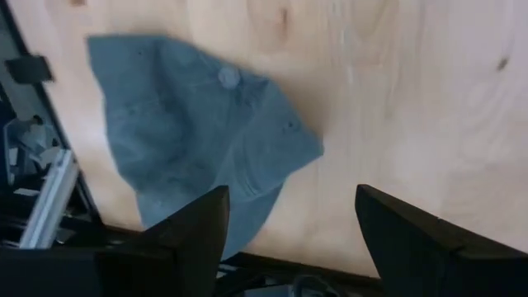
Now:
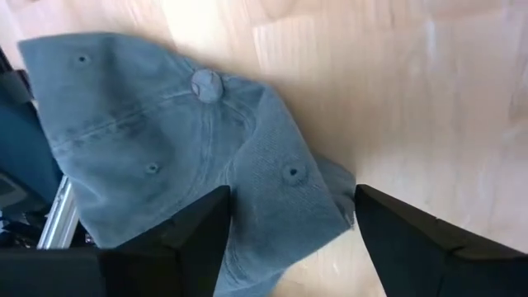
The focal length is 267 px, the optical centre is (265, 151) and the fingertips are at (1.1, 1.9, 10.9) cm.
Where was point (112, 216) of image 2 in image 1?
[144, 169]
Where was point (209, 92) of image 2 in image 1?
[231, 82]
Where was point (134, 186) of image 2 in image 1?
[164, 148]
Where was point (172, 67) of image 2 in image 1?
[204, 64]
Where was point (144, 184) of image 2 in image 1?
[171, 147]
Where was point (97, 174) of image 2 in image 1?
[141, 136]
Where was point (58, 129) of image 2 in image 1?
[118, 102]
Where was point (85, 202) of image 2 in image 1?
[126, 158]
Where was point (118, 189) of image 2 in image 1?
[154, 148]
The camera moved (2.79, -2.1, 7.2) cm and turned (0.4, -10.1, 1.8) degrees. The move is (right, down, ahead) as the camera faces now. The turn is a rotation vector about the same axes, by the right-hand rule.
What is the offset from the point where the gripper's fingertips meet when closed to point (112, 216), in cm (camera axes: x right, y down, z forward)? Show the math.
Same point in image 1: (144, 169)
Lens distortion: small
Corrected for the turn = (144, 169) rotated by (-0.4, 10.1, -1.8) degrees = (198, 173)
Shift in x = 198 - 112 = 86 px
Pixels from centre = 198 - 265 = -67 px
Depth = (focal length * move right - pixels from centre * move ahead) / shift = (267 * 2.79 - (-67) * 7.2) / 86 = (744.93 - (-482.4)) / 86 = 1227.33 / 86 = 14.3 cm
Right of the camera = (x - centre x) * depth / focal length = (112 - 265) * 14.3 / 267 = -8.2 cm
Down from the camera = (y - centre y) * depth / focal length = (216 - 151) * 14.3 / 267 = 3.5 cm
Offset = (right, down, depth) - fingertips = (-8.2, 3.5, 14.3) - (1.1, 1.9, 10.9) = (-9.3, 1.6, 3.4) cm
Between the fingers? no
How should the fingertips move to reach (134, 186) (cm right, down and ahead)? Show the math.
Same point in image 1: (164, 148)
Lens distortion: small
Corrected for the turn = (164, 148) rotated by (-0.4, 10.1, -1.8) degrees = (215, 152)
Shift in x = 215 - 134 = 81 px
Pixels from centre = 215 - 265 = -50 px
Depth = (focal length * move right - pixels from centre * move ahead) / shift = (267 * 2.79 - (-50) * 7.2) / 81 = (744.93 - (-360)) / 81 = 1104.93 / 81 = 13.6 cm
Right of the camera = (x - centre x) * depth / focal length = (134 - 265) * 13.6 / 267 = -6.7 cm
Down from the camera = (y - centre y) * depth / focal length = (186 - 151) * 13.6 / 267 = 1.8 cm
Offset = (right, down, depth) - fingertips = (-6.7, 1.8, 13.6) - (1.1, 1.9, 10.9) = (-7.8, -0.1, 2.7) cm
Between the fingers? no
